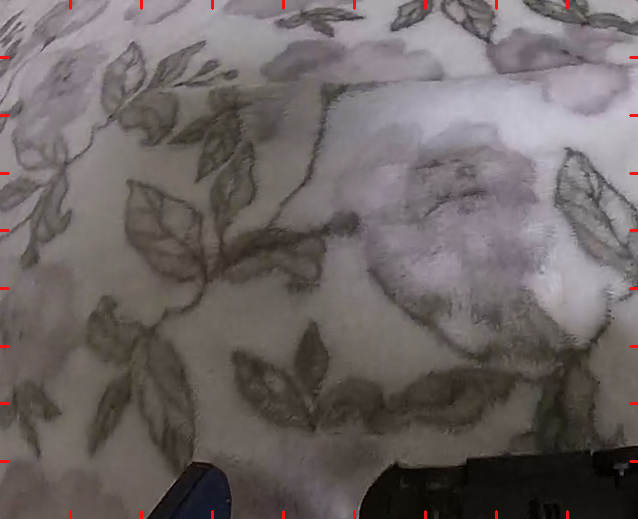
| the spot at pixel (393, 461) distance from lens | 128 millimetres |
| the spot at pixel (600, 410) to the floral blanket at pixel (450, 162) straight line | 90 millimetres |
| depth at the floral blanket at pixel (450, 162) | 163 millimetres |
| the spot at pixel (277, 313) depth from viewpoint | 153 millimetres |
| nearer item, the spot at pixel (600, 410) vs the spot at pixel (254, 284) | the spot at pixel (600, 410) |
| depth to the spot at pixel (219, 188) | 179 millimetres |
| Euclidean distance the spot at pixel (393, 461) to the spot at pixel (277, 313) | 54 millimetres |
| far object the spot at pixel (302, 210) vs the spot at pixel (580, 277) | the spot at pixel (302, 210) |
